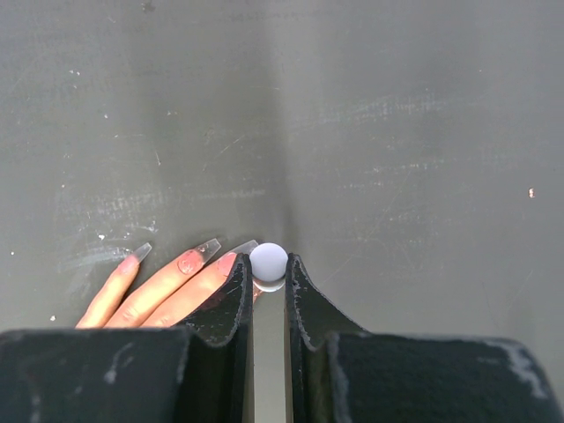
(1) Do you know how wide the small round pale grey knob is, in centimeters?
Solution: 1.4 centimetres
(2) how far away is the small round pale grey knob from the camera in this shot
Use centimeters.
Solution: 13.0 centimetres
